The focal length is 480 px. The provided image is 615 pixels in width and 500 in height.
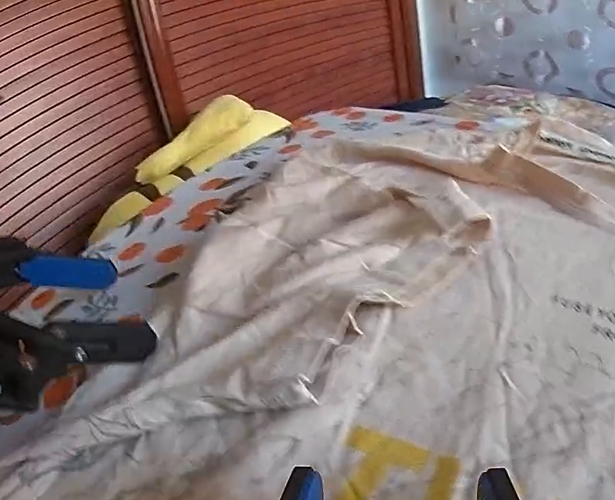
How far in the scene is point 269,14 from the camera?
98.5 cm

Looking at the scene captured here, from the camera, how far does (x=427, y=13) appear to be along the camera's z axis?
2.08 meters

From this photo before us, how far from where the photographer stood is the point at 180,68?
87.2 cm

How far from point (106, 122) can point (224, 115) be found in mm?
203

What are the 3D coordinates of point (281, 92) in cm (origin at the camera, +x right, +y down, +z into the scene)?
(-6.7, -35.4, 107.0)

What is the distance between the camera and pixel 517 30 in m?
1.85

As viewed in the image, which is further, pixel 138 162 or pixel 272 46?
pixel 272 46

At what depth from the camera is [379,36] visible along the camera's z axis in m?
1.24

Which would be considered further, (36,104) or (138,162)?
(138,162)

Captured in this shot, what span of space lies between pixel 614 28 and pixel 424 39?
882mm

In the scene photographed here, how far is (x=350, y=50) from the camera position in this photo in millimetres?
1181

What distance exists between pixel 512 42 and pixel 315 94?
1248 mm

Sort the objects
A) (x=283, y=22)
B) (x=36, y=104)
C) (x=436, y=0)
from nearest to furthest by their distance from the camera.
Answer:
(x=36, y=104) < (x=283, y=22) < (x=436, y=0)

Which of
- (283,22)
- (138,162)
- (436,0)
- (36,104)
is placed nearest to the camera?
(36,104)

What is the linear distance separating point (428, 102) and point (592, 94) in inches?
37.81

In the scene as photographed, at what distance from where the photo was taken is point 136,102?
808mm

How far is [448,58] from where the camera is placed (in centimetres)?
213.9

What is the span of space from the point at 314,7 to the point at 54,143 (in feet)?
2.15

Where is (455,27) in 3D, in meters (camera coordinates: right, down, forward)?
(0.604, -1.050, 2.035)

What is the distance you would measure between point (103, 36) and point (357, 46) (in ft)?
2.19

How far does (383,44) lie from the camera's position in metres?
1.26

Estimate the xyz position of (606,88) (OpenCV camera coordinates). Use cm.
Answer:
(115.8, -74.0, 169.5)

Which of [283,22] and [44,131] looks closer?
[44,131]
